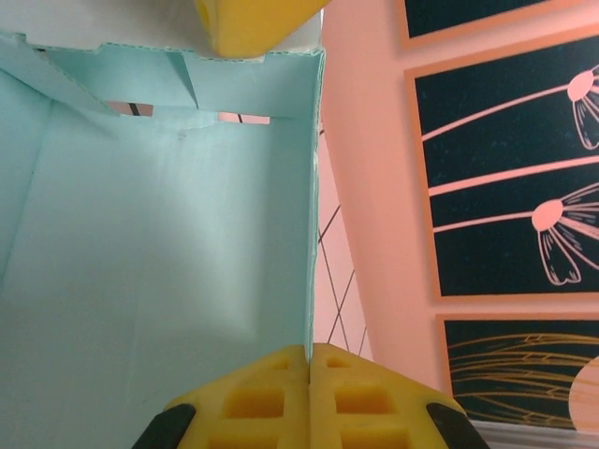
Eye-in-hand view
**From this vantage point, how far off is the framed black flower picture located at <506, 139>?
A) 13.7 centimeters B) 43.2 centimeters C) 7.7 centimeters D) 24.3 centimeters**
B

